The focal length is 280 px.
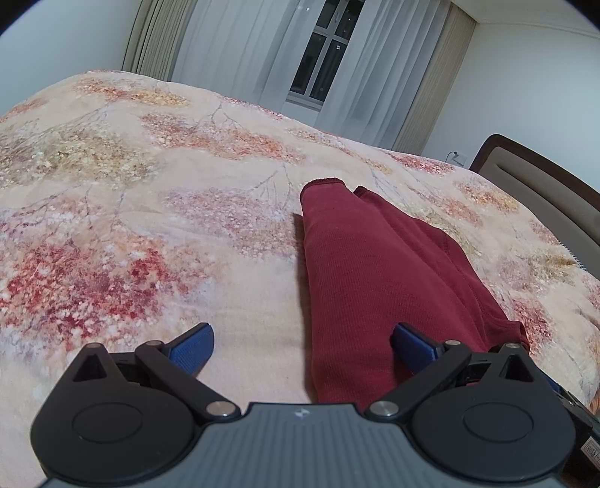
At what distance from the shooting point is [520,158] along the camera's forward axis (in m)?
1.43

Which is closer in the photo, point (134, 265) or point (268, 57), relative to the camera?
point (134, 265)

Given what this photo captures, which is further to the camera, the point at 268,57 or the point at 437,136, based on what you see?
the point at 437,136

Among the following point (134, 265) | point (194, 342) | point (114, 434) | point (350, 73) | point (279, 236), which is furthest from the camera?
point (350, 73)

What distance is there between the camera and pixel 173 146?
36.4 cm

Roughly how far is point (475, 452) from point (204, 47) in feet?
9.51

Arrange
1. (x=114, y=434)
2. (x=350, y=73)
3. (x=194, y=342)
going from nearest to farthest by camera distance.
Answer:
(x=114, y=434) < (x=194, y=342) < (x=350, y=73)

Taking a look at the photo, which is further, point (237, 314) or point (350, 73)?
point (350, 73)

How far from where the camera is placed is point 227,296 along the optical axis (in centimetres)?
18.5

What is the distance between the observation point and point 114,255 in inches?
6.62

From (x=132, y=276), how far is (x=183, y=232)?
0.232 ft

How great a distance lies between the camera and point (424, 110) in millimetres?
2505

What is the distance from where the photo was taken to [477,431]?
0.04 m

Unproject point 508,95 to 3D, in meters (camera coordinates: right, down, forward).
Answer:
(1.776, -1.423, 1.593)

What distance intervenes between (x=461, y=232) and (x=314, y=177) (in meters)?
0.31

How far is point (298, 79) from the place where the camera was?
2.84m

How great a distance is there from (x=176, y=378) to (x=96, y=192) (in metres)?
0.25

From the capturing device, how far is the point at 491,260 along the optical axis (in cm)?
46.2

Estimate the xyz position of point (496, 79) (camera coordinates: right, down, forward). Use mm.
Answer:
(1801, -1689, 1707)

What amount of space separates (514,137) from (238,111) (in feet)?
7.17

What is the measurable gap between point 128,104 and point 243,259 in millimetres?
460

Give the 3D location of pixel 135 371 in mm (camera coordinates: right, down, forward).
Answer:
(-61, 40, 82)

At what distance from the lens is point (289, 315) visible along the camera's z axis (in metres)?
0.19
